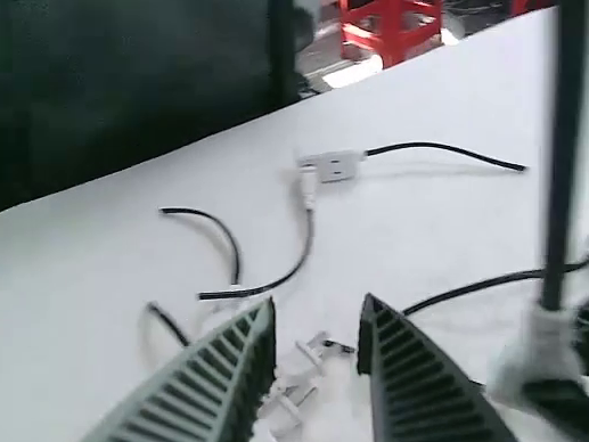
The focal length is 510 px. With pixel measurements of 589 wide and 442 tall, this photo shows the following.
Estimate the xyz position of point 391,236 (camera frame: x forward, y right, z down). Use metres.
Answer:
(0.368, 0.070, 0.011)

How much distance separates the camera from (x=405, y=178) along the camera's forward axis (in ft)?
1.338

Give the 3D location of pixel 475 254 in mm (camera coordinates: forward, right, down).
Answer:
(338, 120, 22)

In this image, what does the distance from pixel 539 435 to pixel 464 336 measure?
0.064 meters

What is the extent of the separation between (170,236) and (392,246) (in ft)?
0.603

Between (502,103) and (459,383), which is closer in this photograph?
(459,383)

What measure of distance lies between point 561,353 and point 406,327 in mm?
38

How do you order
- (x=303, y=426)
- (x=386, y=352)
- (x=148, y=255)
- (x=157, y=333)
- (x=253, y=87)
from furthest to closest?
(x=253, y=87) > (x=148, y=255) > (x=157, y=333) > (x=303, y=426) > (x=386, y=352)

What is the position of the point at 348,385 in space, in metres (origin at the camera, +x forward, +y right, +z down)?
(0.296, 0.031, 0.095)

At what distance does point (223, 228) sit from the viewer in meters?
0.417

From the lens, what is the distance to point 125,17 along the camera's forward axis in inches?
18.65

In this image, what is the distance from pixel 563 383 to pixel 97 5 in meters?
0.465

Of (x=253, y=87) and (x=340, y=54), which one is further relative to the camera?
(x=340, y=54)

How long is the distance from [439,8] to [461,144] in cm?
169.3

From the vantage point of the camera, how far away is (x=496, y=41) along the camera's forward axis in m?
0.516

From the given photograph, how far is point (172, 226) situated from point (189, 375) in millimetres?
346

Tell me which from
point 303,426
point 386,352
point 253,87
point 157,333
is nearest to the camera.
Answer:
point 386,352

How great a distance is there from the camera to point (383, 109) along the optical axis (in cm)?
48.2

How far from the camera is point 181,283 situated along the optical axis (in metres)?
0.388

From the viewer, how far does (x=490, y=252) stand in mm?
337

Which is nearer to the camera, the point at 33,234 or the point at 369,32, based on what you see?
the point at 33,234

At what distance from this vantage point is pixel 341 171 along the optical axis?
0.425 meters

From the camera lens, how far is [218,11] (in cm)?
52.3
